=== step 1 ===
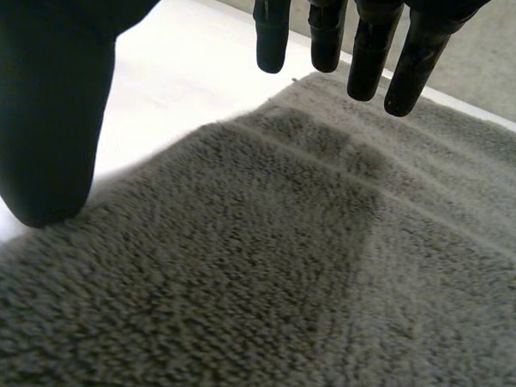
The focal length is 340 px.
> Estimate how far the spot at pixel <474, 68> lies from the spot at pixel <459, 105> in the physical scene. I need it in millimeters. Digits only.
66
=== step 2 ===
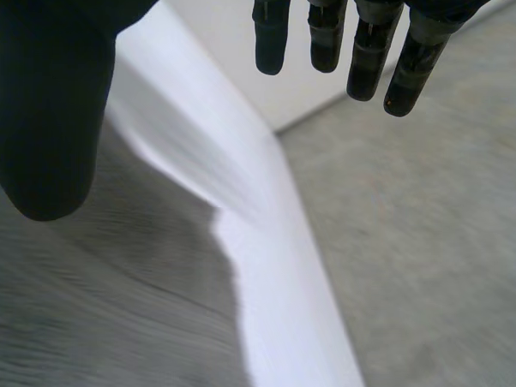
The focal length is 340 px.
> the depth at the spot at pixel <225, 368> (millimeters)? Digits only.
254
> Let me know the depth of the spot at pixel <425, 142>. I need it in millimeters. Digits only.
690
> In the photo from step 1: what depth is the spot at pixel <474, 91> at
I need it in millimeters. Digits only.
573
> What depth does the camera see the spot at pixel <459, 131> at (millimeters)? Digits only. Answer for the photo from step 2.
663
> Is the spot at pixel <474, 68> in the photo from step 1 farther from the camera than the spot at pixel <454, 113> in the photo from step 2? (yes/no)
No
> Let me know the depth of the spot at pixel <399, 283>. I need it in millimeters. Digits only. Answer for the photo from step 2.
597
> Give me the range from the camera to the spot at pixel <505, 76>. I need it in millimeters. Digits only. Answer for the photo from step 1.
547
